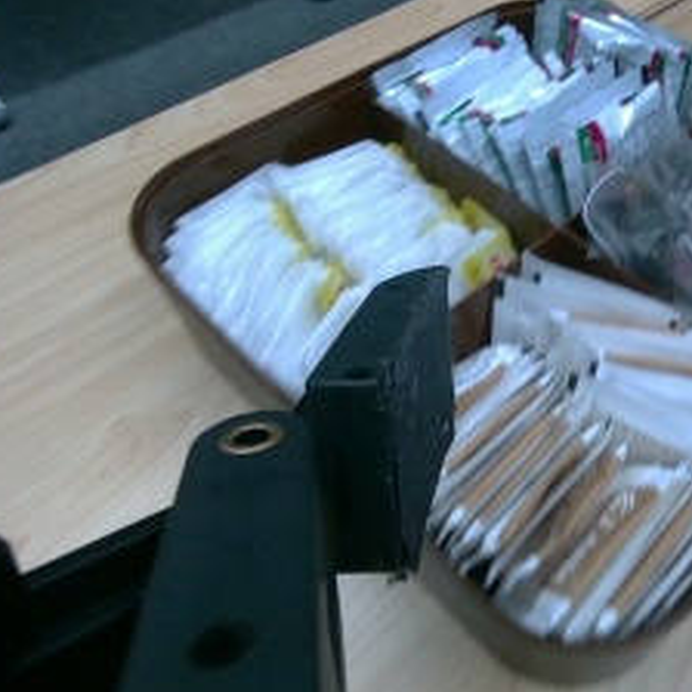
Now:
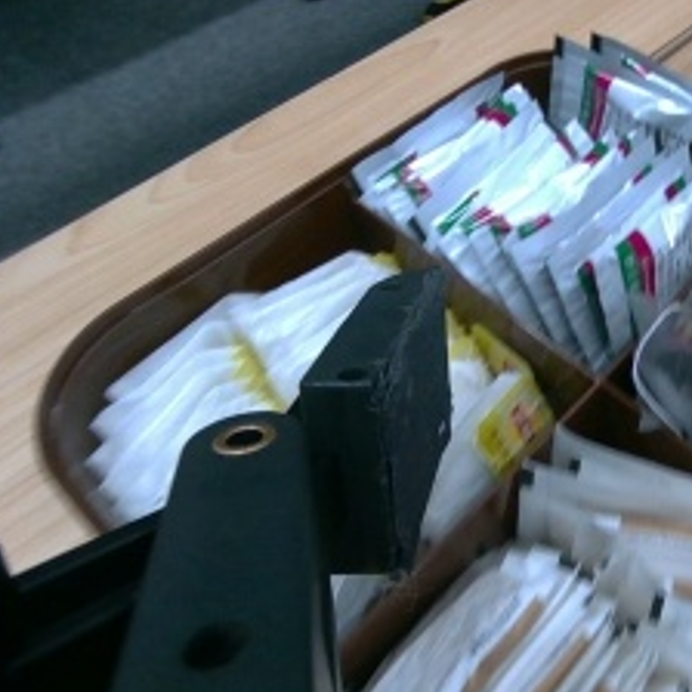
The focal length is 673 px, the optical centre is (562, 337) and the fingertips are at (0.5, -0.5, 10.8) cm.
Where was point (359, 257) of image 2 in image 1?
[373, 145]
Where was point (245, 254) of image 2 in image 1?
[280, 137]
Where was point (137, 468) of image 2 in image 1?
[198, 276]
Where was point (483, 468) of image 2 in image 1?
[466, 294]
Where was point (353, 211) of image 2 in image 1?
[370, 110]
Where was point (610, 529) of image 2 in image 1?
[560, 319]
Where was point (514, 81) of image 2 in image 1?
[505, 22]
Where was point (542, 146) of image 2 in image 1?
[524, 69]
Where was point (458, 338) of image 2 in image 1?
[451, 209]
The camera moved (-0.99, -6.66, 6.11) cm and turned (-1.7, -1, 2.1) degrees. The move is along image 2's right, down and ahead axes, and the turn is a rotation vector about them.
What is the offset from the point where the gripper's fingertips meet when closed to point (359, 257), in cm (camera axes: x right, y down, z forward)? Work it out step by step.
Same point in image 1: (373, 145)
Lens distortion: small
With the camera's turn undone = (373, 145) rotated by (1.7, 1, -2.1) degrees = (377, 131)
Parallax in y = 131 − 257 = -126 px
Pixels from centre = 131 − 337 = -206 px
Depth = (focal length × move down − pixels from centre × move ahead) ÷ parallax = (673 × (-6.66) − (-206) × 6.11) ÷ (-126) = (-4482.18 − (-1258.66)) ÷ (-126) = -3223.52 ÷ (-126) = 25.6 cm
Right of the camera = (x − centre x) × depth ÷ focal length = (359 − 562) × 25.6 ÷ 673 = -7.7 cm
Down from the camera = (y − centre y) × depth ÷ focal length = (257 − 337) × 25.6 ÷ 673 = -3.0 cm
Offset = (right, down, depth) − fingertips = (-7.7, -3.0, 25.6) − (0.5, -0.5, 10.8) = (-8.2, -2.5, 14.8) cm
Between the fingers? no
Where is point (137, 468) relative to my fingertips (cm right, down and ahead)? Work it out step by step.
Same point in image 1: (198, 276)
Lens distortion: small
With the camera's turn undone = (198, 276) rotated by (1.7, 1, -2.1) degrees = (210, 270)
Parallax in y = 270 − 468 = -198 px
Pixels from centre = 270 − 337 = -67 px
Depth = (focal length × move down − pixels from centre × move ahead) ÷ parallax = (673 × (-6.66) − (-67) × 6.11) ÷ (-198) = (-4482.18 − (-409.37)) ÷ (-198) = -4072.81 ÷ (-198) = 20.6 cm
Right of the camera ≈ -13.2 cm
Down from the camera ≈ 4.0 cm
Offset = (right, down, depth) − fingertips = (-13.2, 4.0, 20.6) − (0.5, -0.5, 10.8) = (-13.7, 4.5, 9.8) cm
Between the fingers? no
